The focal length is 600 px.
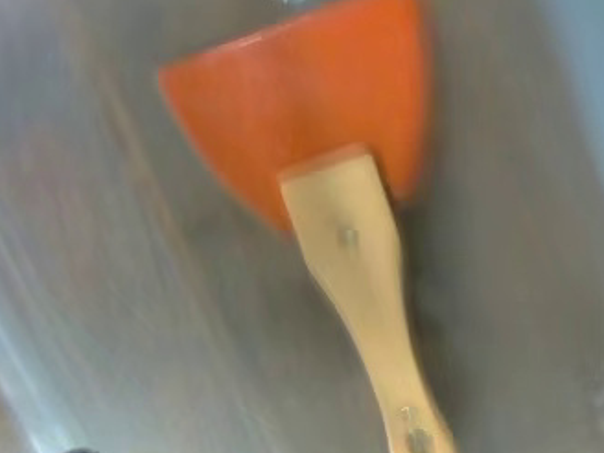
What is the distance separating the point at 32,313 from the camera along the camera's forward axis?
24.6cm

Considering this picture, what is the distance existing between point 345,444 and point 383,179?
10.6 centimetres

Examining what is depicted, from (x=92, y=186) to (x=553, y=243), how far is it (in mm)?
175

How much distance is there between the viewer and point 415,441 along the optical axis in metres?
0.224

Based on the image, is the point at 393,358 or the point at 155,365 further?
the point at 155,365

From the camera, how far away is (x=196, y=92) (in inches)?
9.01

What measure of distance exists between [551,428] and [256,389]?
11.8cm

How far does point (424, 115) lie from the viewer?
8.66 inches

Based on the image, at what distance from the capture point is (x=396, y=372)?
0.711 ft

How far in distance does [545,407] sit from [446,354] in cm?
4.6

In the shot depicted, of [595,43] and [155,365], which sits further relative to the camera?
[155,365]

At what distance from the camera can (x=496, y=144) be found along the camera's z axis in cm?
21.7

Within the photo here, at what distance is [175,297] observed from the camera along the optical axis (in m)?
0.238

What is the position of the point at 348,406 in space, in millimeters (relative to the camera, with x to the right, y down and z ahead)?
(19, 71, 231)

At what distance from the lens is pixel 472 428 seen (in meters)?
0.225

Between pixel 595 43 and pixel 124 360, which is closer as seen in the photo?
pixel 595 43

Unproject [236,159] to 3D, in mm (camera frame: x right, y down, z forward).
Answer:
(-23, -24, 226)

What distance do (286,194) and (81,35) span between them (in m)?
0.096

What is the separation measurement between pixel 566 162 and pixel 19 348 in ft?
0.730

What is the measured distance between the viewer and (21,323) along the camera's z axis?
9.70 inches

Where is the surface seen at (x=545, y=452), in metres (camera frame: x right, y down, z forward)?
(0.097, 0.090, 0.222)
